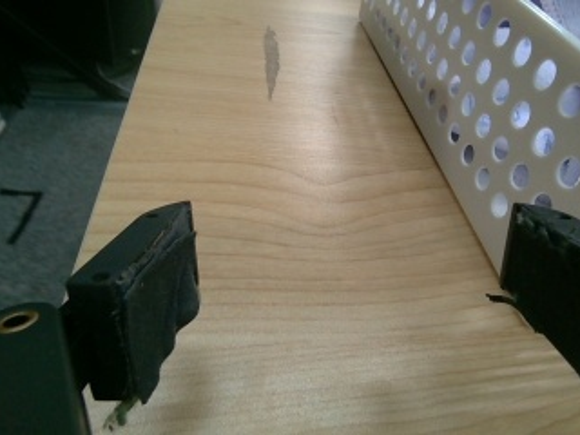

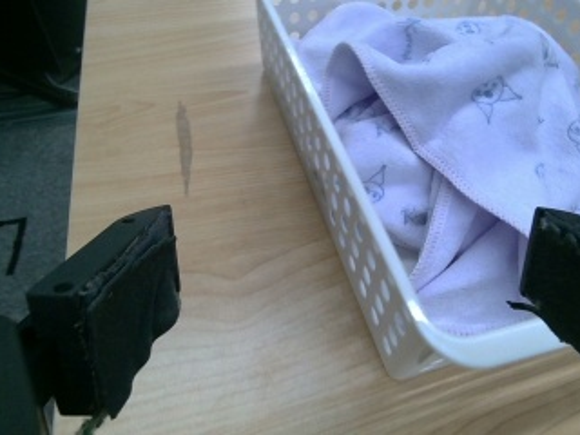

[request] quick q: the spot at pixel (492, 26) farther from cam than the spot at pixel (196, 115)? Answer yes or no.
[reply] no
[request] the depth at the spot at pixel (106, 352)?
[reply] about 66 mm
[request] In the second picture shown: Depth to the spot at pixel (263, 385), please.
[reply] about 194 mm
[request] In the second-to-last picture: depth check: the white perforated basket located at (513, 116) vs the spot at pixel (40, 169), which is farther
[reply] the spot at pixel (40, 169)
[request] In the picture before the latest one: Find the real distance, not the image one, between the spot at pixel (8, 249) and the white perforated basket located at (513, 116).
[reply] about 1071 mm
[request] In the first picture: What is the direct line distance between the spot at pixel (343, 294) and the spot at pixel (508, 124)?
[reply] about 87 mm
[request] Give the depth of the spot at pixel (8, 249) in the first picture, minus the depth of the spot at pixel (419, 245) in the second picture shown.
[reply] 704 mm
